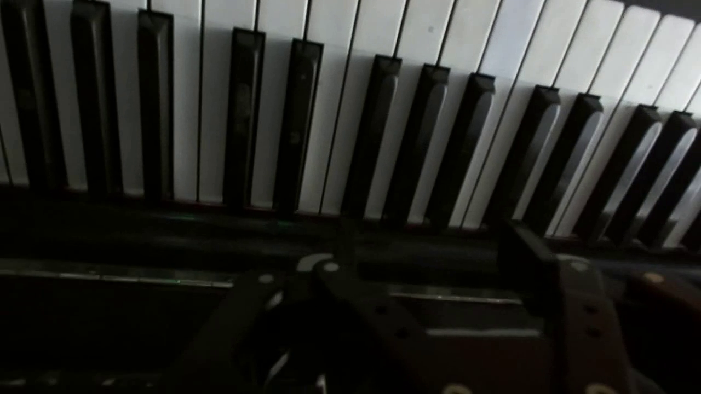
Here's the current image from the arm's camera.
<question>Next, the distance between the spot at pixel (595, 316) and the thin metal strip near (120, 278). Roughly is fine.</question>
<answer>19 cm</answer>
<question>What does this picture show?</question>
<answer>It shows a piano-style keyboard with black and white keys, seen from above in dim light with dark gripper parts in front of it.</answer>
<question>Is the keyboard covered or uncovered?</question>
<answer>Uncovered, with the keys exposed</answer>
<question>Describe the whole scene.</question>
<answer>A row of black and white piano-style keys runs across the top of the view, with the black keys pointing down towards a dark, glossy body. Dark jointed gripper parts with round fasteners reach in along the bottom. The lighting is dim, and the lower part of the scene is mostly in shadow.</answer>
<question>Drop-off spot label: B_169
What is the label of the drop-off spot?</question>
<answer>B_169</answer>
